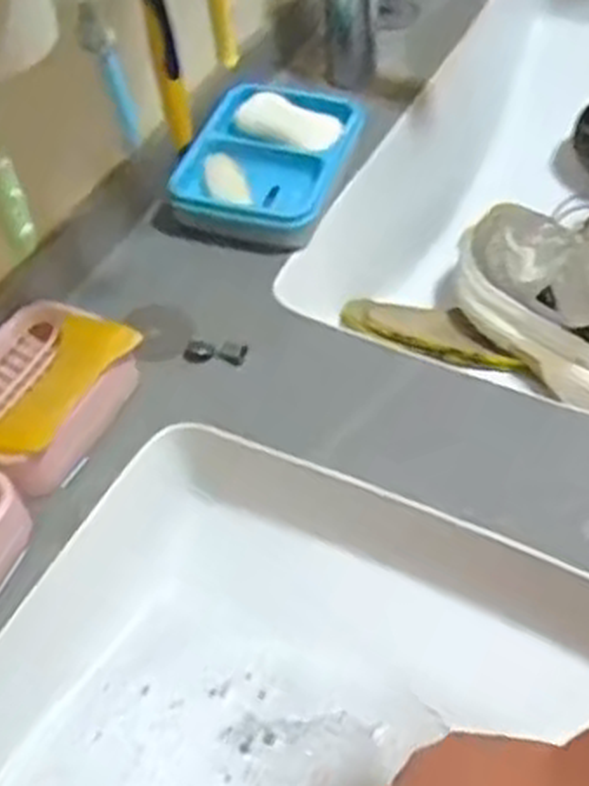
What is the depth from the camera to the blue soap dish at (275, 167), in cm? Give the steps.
Opposite edges: (298, 89), (226, 238)
Actual size across the view ~ 12.9 cm
Apparent size = sqrt((298 - 226)**2 + (238 - 89)**2) = 165 px
Focal length ~ 990 px
Distance from the camera = focal length * actual size / apparent size = 990 * 12.9 / 165 = 77.4 cm
